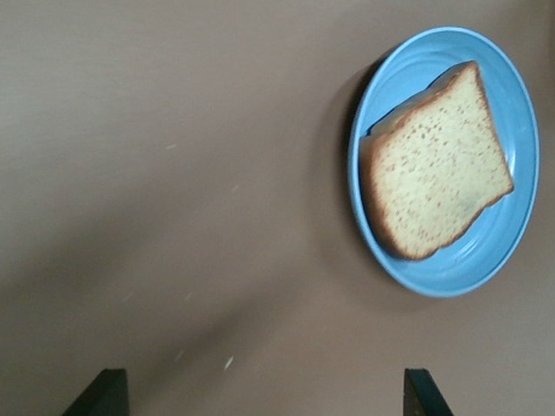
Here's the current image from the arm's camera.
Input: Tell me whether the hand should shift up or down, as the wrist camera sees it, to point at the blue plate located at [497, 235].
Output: up
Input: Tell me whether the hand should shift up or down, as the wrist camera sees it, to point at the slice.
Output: up
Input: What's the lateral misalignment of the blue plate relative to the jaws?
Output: right by 17.8 centimeters
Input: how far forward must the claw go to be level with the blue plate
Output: 22.8 centimeters
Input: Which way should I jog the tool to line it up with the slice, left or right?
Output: right
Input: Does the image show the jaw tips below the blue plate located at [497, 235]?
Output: yes
